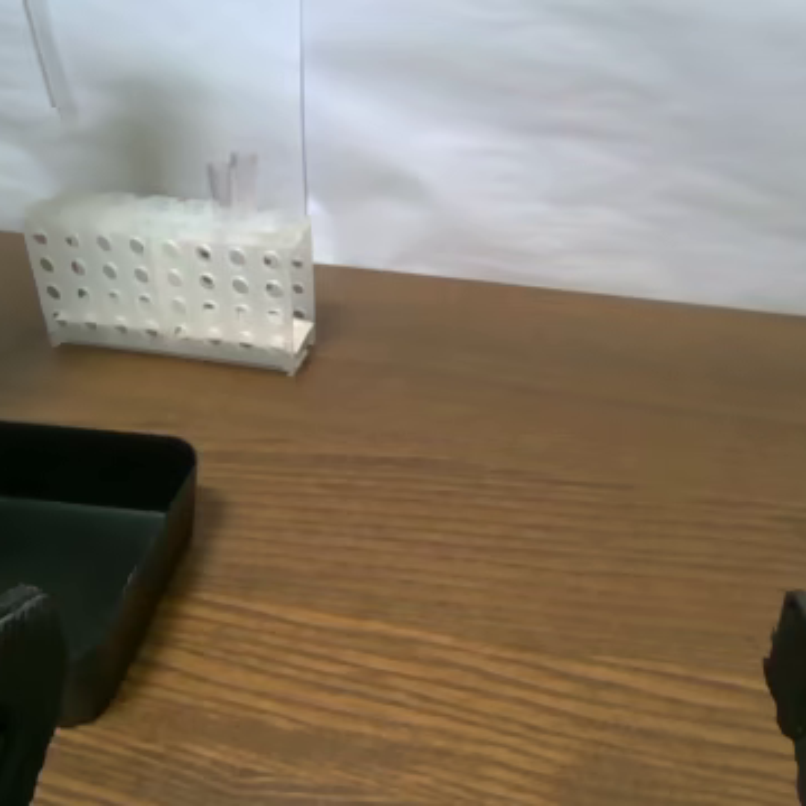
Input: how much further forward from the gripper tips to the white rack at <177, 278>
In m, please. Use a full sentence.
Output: Counting only the direction the gripper points, the white rack at <177, 278> is ahead of the jaw tips by 0.382 m.
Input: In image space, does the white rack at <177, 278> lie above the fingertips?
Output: Yes.
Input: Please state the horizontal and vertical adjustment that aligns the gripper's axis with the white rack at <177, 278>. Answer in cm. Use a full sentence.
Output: The sideways and vertical offset from the gripper's axis to the white rack at <177, 278> is 16.1 cm to the left and 7.6 cm down.
